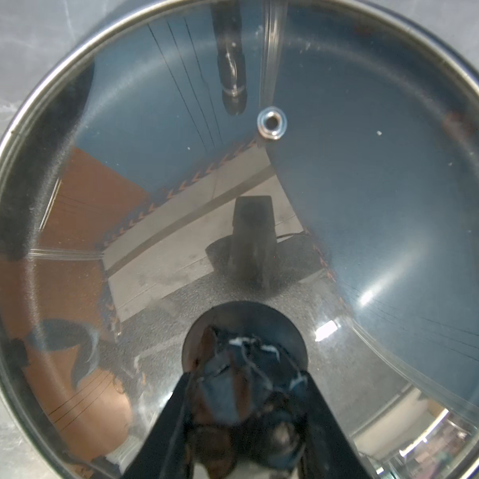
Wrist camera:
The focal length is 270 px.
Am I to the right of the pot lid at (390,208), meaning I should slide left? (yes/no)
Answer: No
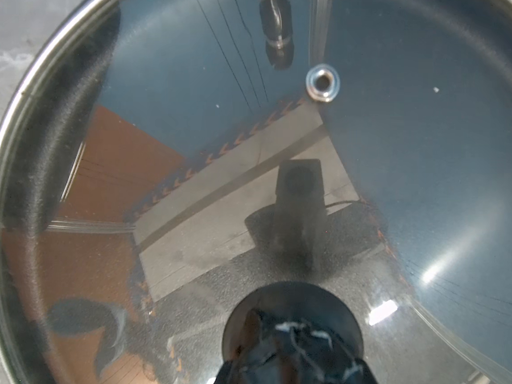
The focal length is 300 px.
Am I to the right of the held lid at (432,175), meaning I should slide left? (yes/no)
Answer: No
